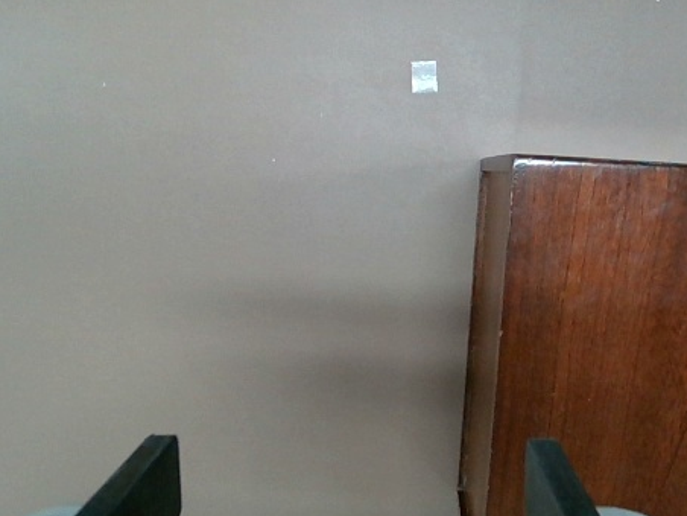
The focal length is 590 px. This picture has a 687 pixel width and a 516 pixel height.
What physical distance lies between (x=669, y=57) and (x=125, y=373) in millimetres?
621

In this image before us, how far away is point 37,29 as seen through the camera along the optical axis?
1.925 ft

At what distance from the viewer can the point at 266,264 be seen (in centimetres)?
59.4

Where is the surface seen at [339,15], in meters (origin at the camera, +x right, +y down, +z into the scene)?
(-0.003, -0.229, 0.550)

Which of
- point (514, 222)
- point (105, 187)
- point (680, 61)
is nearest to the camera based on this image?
point (514, 222)

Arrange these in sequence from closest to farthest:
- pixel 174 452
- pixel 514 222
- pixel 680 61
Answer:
1. pixel 174 452
2. pixel 514 222
3. pixel 680 61

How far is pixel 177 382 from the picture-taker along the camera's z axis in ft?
2.046

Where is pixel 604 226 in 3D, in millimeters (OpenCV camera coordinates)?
(161, -20, 351)

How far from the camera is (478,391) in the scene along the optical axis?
47.3cm

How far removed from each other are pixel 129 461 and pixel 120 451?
21.82 inches

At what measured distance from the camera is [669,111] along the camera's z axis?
52.8 cm

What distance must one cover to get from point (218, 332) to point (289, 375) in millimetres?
84

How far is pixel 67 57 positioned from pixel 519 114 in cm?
44.2

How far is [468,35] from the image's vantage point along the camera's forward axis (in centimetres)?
53.9

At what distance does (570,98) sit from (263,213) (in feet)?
1.037

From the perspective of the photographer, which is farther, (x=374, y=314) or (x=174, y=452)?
(x=374, y=314)

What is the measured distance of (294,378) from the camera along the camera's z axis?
607mm

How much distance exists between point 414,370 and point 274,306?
0.504 ft

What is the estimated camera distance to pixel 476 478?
45.7cm

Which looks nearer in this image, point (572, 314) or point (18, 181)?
point (572, 314)

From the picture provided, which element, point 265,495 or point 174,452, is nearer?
point 174,452

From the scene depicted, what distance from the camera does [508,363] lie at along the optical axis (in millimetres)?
370

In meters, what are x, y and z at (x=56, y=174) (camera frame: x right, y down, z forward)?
(-0.284, -0.084, 0.606)
